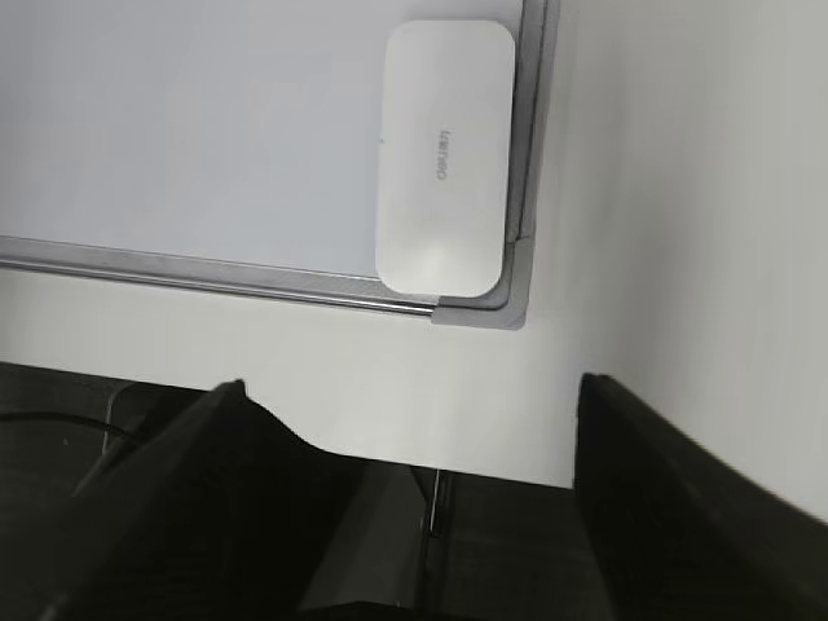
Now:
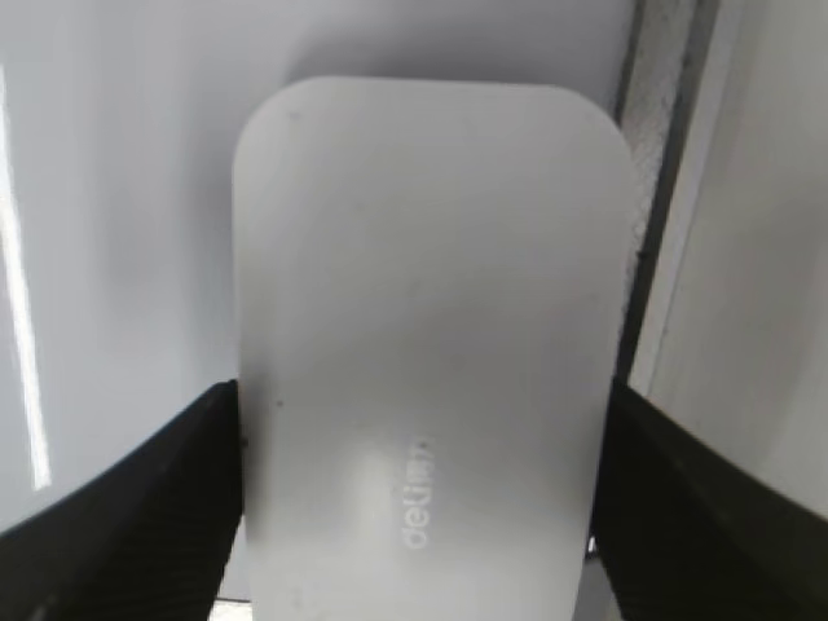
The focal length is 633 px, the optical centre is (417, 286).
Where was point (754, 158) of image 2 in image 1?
[588, 72]
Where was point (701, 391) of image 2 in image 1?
[579, 179]
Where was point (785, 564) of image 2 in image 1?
on the gripper
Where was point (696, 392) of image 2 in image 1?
[577, 180]
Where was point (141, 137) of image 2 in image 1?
[343, 66]
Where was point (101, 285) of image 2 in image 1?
[317, 128]
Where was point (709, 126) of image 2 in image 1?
[568, 59]
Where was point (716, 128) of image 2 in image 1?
[571, 60]
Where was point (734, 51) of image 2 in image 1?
[574, 30]
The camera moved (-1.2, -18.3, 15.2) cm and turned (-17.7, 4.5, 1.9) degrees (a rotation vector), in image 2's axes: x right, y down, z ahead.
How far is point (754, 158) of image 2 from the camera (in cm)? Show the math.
Same point in image 1: (588, 72)
Lens distortion: small
Without the rotation = (588, 72) rotated by (17.7, -4.5, -1.9) degrees = (549, -179)
Disparity in y = -179 − 158 = -337 px
Pixels from centre = -179 − 286 = -465 px
Depth = (focal length × move down − pixels from centre × move ahead) / disparity = (633 × (-18.3) − (-465) × 15.2) / (-337) = (-11583.9 − (-7068)) / (-337) = -4515.9 / (-337) = 13.4 cm
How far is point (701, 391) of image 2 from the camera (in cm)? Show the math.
Same point in image 1: (579, 179)
Lens distortion: small
Without the rotation = (579, 179) rotated by (17.7, -4.5, -1.9) degrees = (534, -42)
Disparity in y = -42 − 391 = -433 px
Pixels from centre = -42 − 286 = -328 px
Depth = (focal length × move down − pixels from centre × move ahead) / disparity = (633 × (-18.3) − (-328) × 15.2) / (-433) = (-11583.9 − (-4985.6)) / (-433) = -6598.3 / (-433) = 15.2 cm
